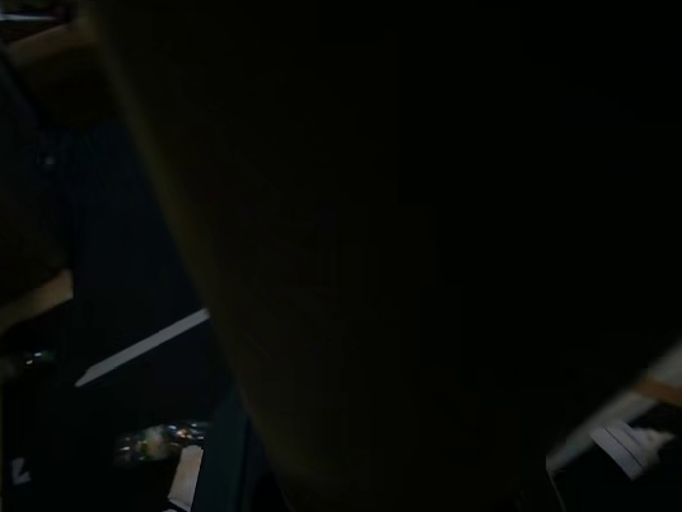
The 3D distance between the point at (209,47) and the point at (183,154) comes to 0.8 centimetres.
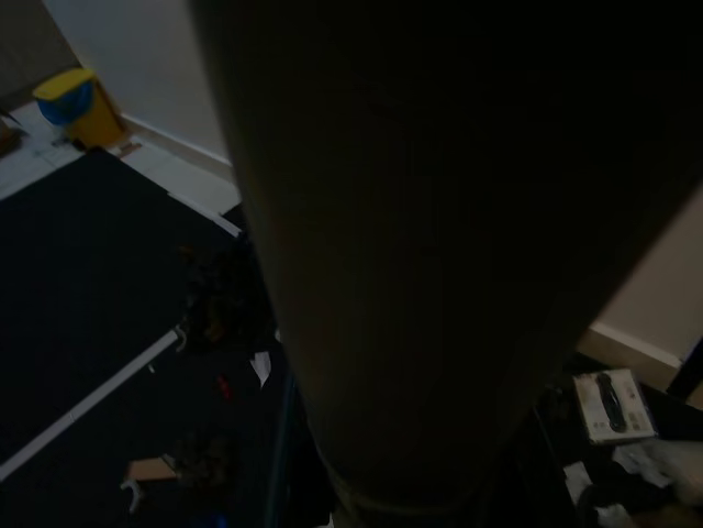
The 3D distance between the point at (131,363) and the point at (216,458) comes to 37.1 centimetres.
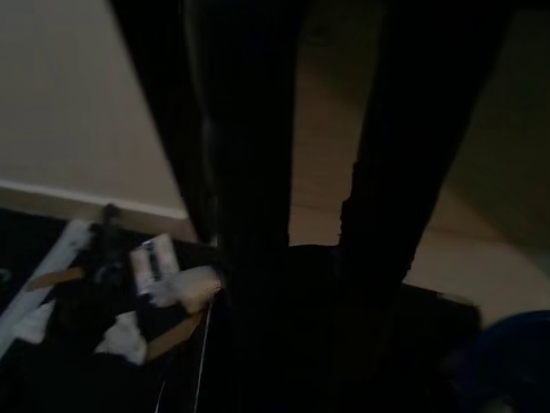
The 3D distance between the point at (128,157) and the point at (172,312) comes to 31.6 centimetres.
